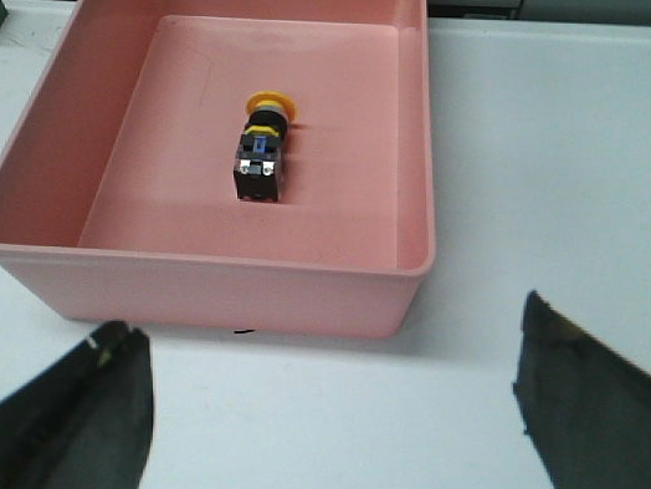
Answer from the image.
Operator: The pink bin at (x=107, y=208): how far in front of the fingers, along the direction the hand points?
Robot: 12.2 inches
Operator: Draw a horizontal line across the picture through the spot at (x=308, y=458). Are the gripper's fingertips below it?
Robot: no
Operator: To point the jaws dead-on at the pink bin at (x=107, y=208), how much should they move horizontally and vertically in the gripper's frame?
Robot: 6.2 inches left / 3.7 inches down
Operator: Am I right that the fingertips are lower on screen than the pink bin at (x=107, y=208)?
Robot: yes
